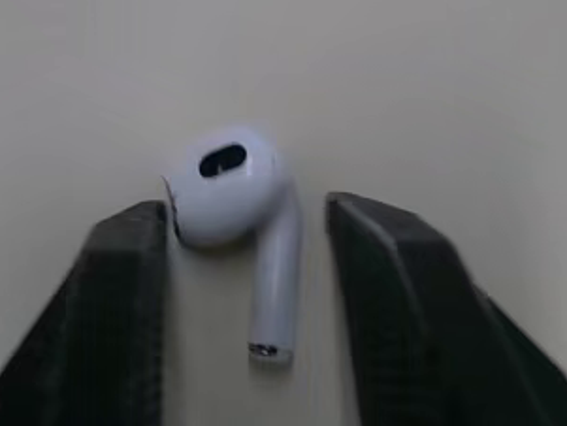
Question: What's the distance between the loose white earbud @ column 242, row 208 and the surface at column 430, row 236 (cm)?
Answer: approx. 2.5 cm

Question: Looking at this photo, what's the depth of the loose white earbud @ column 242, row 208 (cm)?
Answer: approx. 9.5 cm

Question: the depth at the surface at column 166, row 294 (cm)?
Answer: approx. 9.8 cm

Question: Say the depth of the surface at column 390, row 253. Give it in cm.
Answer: approx. 7.9 cm

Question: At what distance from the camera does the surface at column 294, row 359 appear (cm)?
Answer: approx. 9.9 cm

